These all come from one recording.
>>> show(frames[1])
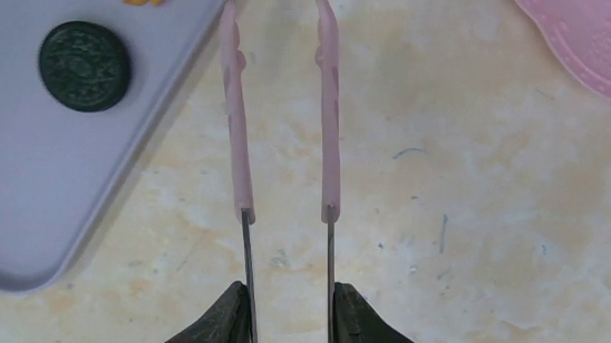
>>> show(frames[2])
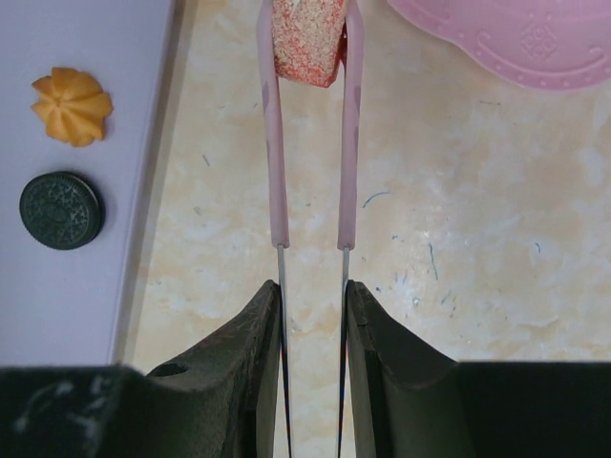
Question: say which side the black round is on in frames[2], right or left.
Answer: left

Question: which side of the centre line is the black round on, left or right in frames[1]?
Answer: left

